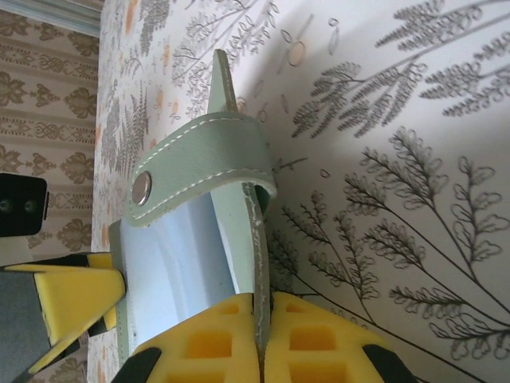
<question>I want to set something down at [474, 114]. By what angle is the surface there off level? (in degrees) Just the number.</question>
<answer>0</answer>
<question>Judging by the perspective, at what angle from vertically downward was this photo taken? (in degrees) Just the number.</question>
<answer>56</answer>
